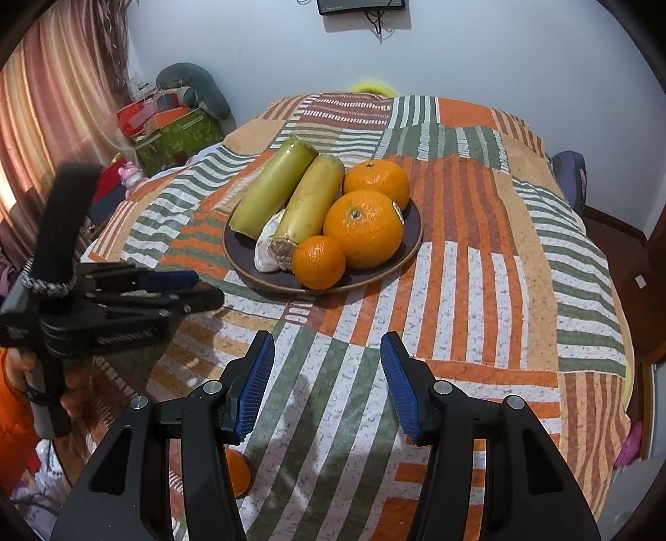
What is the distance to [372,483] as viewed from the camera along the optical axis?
0.113 m

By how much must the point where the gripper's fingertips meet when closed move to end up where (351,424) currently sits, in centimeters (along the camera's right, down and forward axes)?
(1.5, 5.5, 1.1)

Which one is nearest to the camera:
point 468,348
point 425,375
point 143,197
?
point 425,375

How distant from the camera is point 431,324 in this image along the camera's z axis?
0.575 feet

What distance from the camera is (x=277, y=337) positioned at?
0.179 metres

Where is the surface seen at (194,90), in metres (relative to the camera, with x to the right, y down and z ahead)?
(-0.792, -1.119, 1.106)

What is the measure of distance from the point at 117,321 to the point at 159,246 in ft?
0.701

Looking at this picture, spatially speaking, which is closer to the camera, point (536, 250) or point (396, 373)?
point (396, 373)

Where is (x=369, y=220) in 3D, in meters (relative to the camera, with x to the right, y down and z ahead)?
(0.032, -0.040, 0.180)

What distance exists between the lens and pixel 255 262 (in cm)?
21.1

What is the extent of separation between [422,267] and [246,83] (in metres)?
1.575

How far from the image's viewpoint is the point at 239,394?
0.244ft

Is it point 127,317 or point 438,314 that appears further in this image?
point 438,314

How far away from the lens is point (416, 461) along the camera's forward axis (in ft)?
0.379

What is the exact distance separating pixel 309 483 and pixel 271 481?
2.3cm

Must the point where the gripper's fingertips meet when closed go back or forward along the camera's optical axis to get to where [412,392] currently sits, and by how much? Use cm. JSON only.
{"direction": "back", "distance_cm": 5.4}

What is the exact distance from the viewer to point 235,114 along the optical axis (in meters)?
1.338

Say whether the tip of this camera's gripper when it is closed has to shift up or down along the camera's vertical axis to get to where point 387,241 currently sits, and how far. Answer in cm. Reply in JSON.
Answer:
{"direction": "up", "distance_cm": 6.1}

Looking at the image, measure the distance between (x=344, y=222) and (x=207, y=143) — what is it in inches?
63.60

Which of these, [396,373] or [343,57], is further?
[343,57]

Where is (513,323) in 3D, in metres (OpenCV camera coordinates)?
(0.142, 0.036, 0.156)

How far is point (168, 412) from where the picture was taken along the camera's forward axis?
0.065 m

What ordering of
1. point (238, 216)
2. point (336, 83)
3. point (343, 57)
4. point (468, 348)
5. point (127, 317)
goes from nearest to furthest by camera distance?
point (127, 317)
point (468, 348)
point (238, 216)
point (343, 57)
point (336, 83)

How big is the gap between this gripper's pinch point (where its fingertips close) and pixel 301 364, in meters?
0.048

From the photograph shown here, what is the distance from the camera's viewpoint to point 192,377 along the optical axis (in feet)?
0.539

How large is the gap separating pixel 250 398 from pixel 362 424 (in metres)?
0.093

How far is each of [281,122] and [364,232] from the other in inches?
16.62
